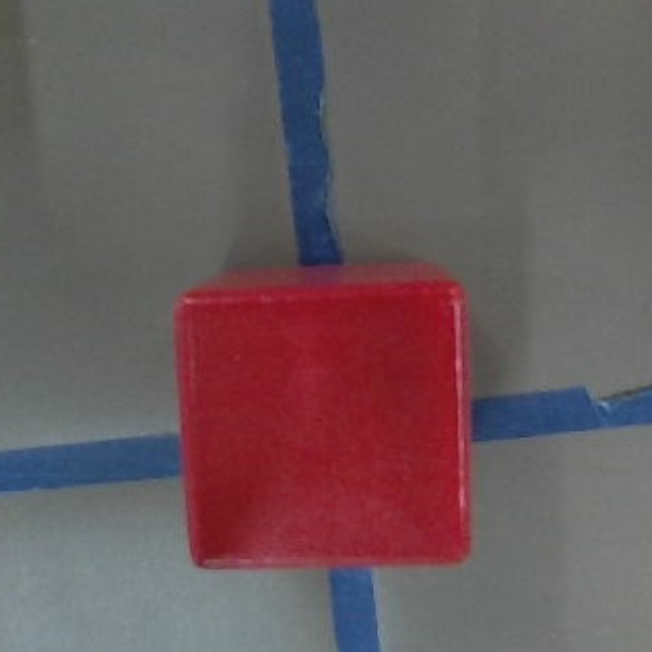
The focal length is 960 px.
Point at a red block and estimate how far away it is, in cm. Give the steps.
Location: (320, 376)
Edges: (182, 422), (466, 411)
Span in pixels = √((466 − 182)² + (422 − 411)²) = 284 px
True span ≈ 4.8 cm
Distance from the camera = focal length × true span / span in pixels = 960 × 4.8 / 284 = 16.2 cm
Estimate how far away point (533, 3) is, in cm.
19.5
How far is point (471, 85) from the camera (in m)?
0.199
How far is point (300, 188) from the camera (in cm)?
20.4
